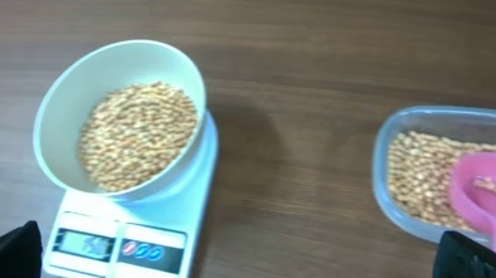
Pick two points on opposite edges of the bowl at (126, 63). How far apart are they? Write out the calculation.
Actual size: about 16.1 cm
Edge pixels: (103, 195), (136, 40)
Apparent size = sqrt((136 - 103)^2 + (195 - 40)^2) = 158 px
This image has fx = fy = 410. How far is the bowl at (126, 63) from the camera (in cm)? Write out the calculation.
Distance from the camera = focal length * actual size / apparent size = 410 * 16.1 / 158 = 41.8 cm
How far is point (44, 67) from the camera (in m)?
0.57
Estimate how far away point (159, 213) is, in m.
0.41
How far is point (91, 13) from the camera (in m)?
0.61
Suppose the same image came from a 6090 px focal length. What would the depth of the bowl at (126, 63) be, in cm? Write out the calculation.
Distance from the camera = focal length * actual size / apparent size = 6090 * 16.1 / 158 = 620.6 cm
